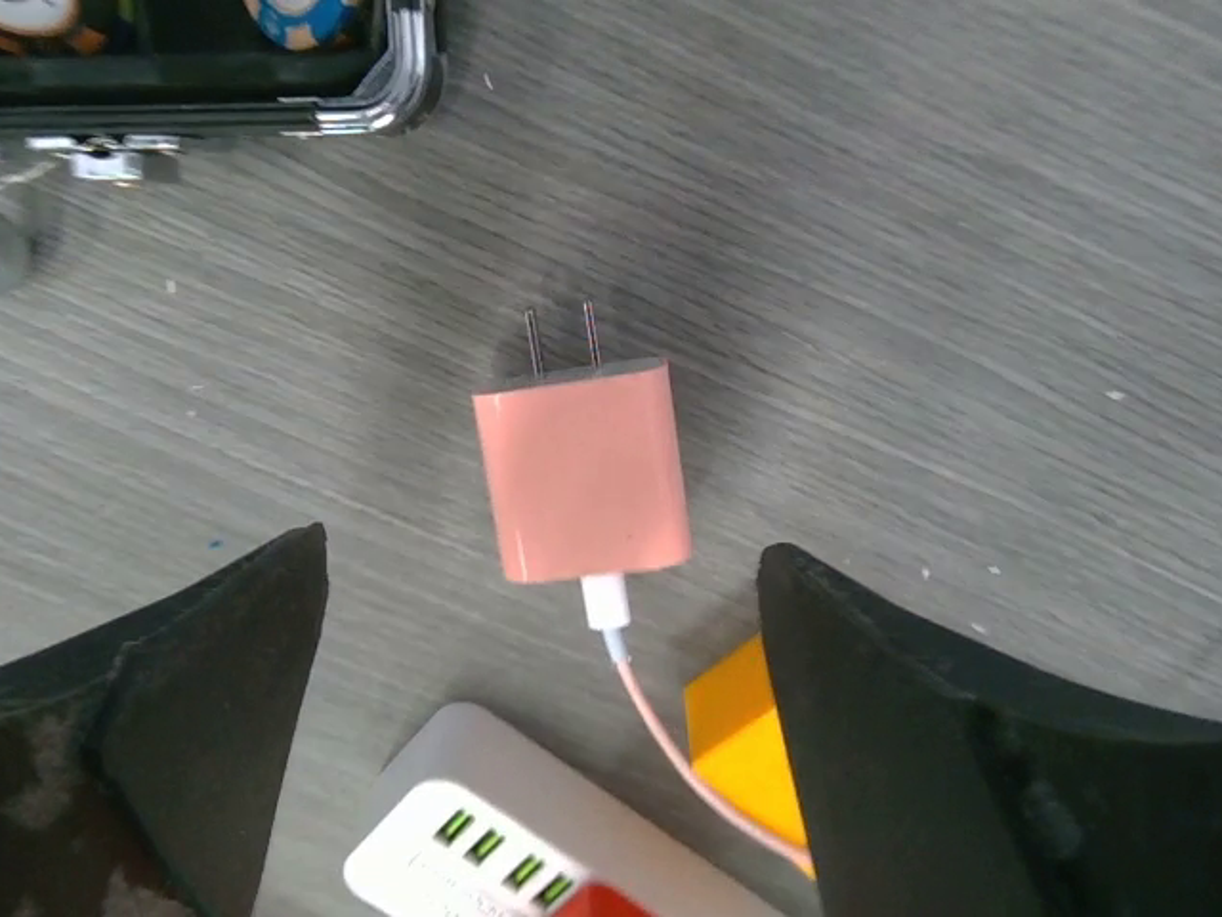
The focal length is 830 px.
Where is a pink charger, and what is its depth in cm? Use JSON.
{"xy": [577, 425], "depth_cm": 16.8}
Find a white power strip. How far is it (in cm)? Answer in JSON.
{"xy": [493, 831], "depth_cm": 20.4}
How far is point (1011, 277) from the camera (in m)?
0.178
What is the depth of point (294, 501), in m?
0.211
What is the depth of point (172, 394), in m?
0.204
